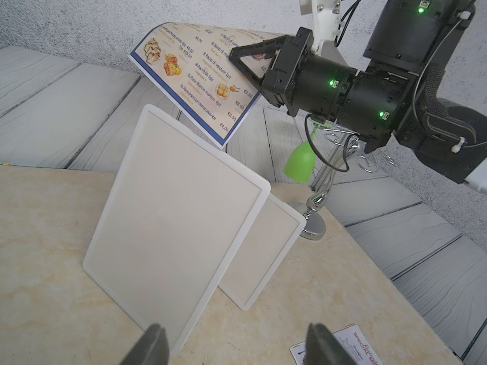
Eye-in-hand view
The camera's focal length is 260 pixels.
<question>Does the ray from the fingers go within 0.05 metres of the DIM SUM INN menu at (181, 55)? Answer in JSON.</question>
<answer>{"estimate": false}</answer>
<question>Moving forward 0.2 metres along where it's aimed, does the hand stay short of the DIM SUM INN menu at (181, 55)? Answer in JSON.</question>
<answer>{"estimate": true}</answer>
